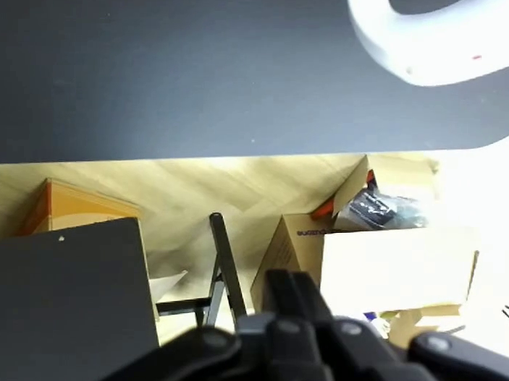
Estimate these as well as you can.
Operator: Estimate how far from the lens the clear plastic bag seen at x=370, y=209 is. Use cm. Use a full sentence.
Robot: The depth of the clear plastic bag seen at x=370, y=209 is 173.9 centimeters.
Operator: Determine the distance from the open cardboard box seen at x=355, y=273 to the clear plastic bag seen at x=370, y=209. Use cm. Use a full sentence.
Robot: The segment joining the open cardboard box seen at x=355, y=273 and the clear plastic bag seen at x=370, y=209 has a length of 22.0 centimeters.
